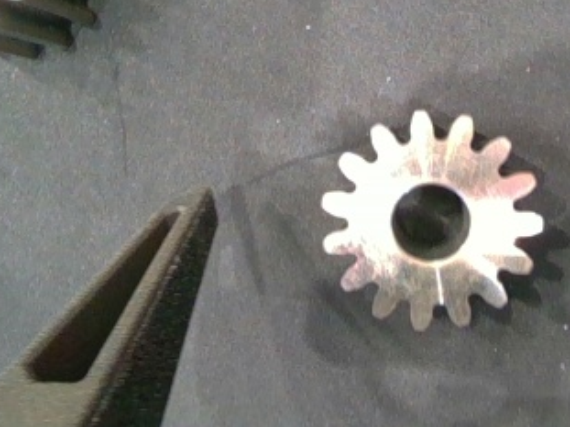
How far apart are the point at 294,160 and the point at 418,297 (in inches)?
1.75

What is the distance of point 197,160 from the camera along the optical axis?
14.2cm

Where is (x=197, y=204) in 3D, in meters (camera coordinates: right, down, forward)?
(-0.016, -0.002, 0.119)

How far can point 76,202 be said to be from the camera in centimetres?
15.0

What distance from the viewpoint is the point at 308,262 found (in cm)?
14.1

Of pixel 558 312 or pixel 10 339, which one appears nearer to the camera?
pixel 558 312

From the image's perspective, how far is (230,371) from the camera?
14.8 centimetres

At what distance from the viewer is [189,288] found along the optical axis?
113 millimetres

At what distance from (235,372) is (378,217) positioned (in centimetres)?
6.0

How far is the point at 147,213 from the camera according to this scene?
14.6 centimetres

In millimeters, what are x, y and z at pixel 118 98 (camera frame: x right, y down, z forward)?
(-37, -26, 144)

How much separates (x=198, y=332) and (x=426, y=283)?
0.062 m

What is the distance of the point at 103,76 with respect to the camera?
14.4 cm

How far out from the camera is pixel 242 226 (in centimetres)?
14.2

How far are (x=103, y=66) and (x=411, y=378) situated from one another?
0.102 metres

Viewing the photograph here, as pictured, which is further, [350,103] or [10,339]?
[10,339]

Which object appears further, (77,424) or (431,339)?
(431,339)

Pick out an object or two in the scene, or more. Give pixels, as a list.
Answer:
- planetary gear (433, 244)
